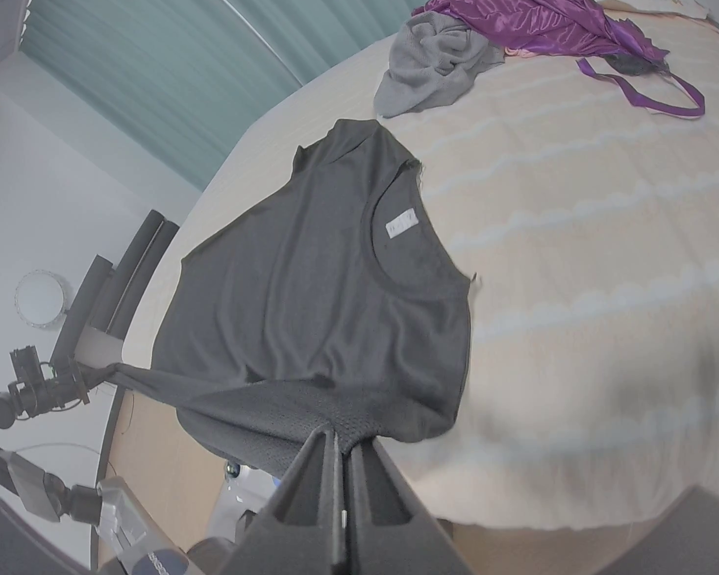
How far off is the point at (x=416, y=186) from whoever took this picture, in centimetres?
26.4 centimetres
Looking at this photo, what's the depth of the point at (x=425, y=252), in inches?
8.6 inches
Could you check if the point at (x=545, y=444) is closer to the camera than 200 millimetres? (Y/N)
Y
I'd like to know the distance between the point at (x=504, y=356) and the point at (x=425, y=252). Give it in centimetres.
10.7 centimetres
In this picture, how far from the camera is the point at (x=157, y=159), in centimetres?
182.8 centimetres
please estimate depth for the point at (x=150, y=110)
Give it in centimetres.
137.3 centimetres
